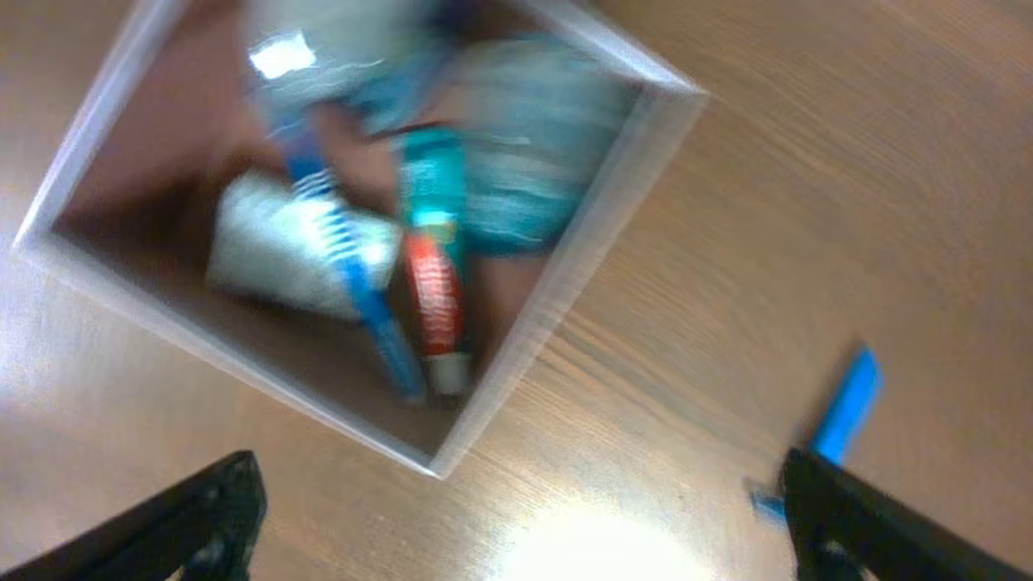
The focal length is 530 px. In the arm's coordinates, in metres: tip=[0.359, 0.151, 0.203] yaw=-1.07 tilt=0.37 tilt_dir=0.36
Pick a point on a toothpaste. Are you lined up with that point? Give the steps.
Toothpaste: pixel (431, 150)
Going straight down, the gripper lands at: (494, 326)
Error right in the image ≈ -0.035 m
Error up in the image ≈ 0.099 m
Image right, in the arm's axes = (cos(yaw), sin(yaw)) = (cos(-1.07), sin(-1.07)) = (0.480, -0.877)
Image up, in the arm's axes = (-sin(yaw), cos(yaw)) = (0.877, 0.480)
Move = error right × image right + error up × image up = -0.035 × (0.480, -0.877) + 0.099 × (0.877, 0.480) = (0.070, 0.078) m
Goal = tip + move = (0.359, 0.151) + (0.070, 0.078) = (0.429, 0.229) m
Length of the move = √(0.070² + 0.078²) = 0.105 m
Lined up (within 0.02 m)? 0.105 ≥ 0.02, so no
